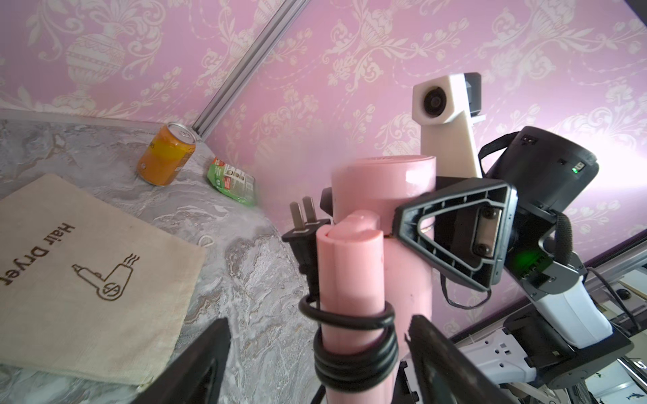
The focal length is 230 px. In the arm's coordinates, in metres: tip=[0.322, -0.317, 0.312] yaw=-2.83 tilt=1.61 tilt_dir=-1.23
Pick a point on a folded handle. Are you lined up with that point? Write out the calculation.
Folded handle: pixel (349, 266)
Where the gripper would land if lowered straight down: below the picture
Offset right in the picture ≈ -0.005 m
Offset up in the picture ≈ 0.012 m
Picture right, in the arm's axes = (cos(yaw), sin(yaw)) = (cos(-2.83), sin(-2.83)) = (-0.952, -0.307)
Picture up, in the arm's axes = (-sin(yaw), cos(yaw)) = (0.307, -0.952)
Move = offset right × picture right + offset up × picture up = -0.005 × (-0.952, -0.307) + 0.012 × (0.307, -0.952) = (0.008, -0.010) m
New position = tip + move = (0.322, -0.317) + (0.008, -0.010) = (0.330, -0.327) m
Length of the move = √(0.008² + (-0.010)²) = 0.013 m
Lined up (within 0.02 m)? 0.013 < 0.02, so yes
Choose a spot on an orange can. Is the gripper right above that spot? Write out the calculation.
Orange can: pixel (165, 155)
Where the gripper would land if lowered straight down: below the picture
Offset right in the picture ≈ -0.186 m
Offset up in the picture ≈ 0.346 m
Picture right, in the arm's axes = (cos(yaw), sin(yaw)) = (cos(-2.83), sin(-2.83)) = (-0.952, -0.307)
Picture up, in the arm's axes = (-sin(yaw), cos(yaw)) = (0.307, -0.952)
Move = offset right × picture right + offset up × picture up = -0.186 × (-0.952, -0.307) + 0.346 × (0.307, -0.952) = (0.283, -0.272) m
New position = tip + move = (0.322, -0.317) + (0.283, -0.272) = (0.605, -0.589) m
Length of the move = √(0.283² + (-0.272)²) = 0.393 m
Lined up (within 0.02 m)? 0.393 ≥ 0.02, so no
